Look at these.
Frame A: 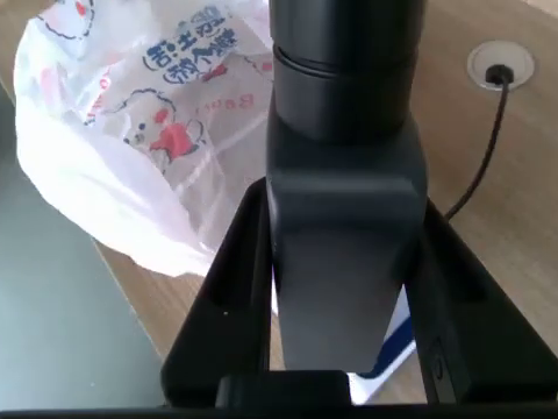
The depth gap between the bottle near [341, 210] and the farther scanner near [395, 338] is 137mm.
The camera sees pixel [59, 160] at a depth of 233mm.
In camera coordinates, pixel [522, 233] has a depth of 274mm.
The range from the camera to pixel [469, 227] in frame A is 285mm.
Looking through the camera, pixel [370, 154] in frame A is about 80mm away.
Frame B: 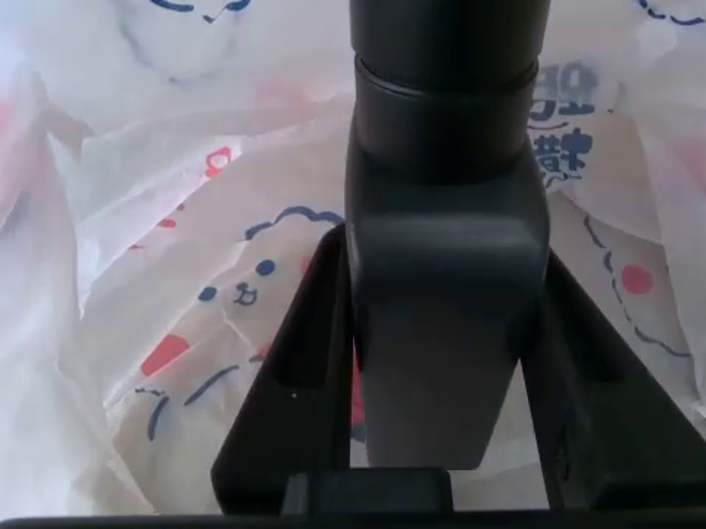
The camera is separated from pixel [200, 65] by 121mm.
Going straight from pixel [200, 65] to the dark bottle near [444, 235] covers 81mm.
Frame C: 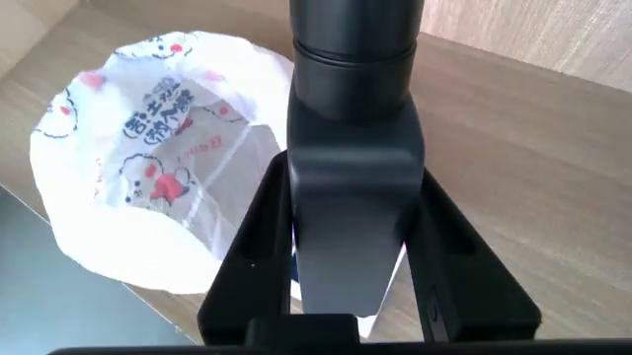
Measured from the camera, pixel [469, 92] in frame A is 337mm away.
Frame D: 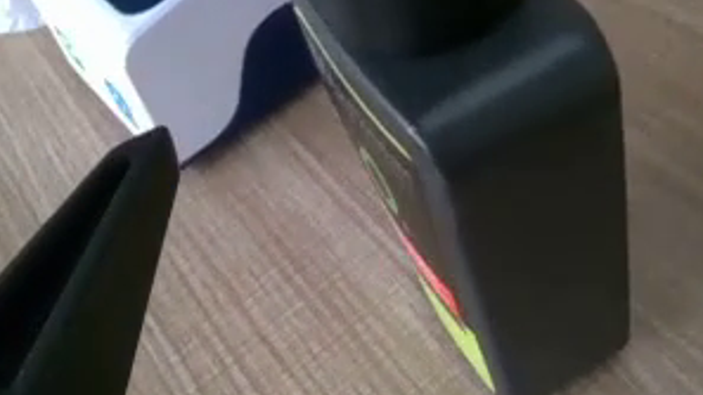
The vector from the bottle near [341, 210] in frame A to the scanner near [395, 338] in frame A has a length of 166mm.
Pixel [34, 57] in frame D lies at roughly 329mm from the camera.
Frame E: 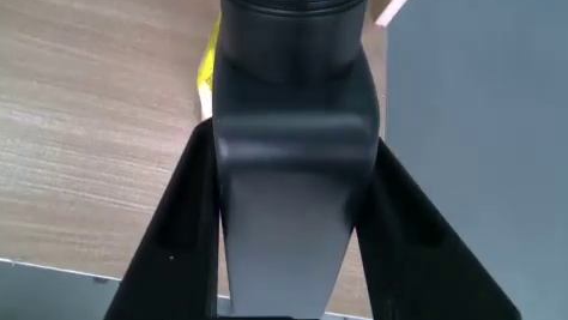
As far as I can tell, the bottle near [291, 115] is 79mm from the camera.
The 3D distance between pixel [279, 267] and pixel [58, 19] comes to 391mm.
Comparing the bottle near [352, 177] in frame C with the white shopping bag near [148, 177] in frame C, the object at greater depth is the white shopping bag.
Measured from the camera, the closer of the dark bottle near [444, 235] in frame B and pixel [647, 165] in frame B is the dark bottle near [444, 235] in frame B.
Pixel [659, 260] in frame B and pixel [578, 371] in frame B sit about 125mm from each other.
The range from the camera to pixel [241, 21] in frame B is 120mm.
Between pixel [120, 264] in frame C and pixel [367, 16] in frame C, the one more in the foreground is pixel [367, 16] in frame C.
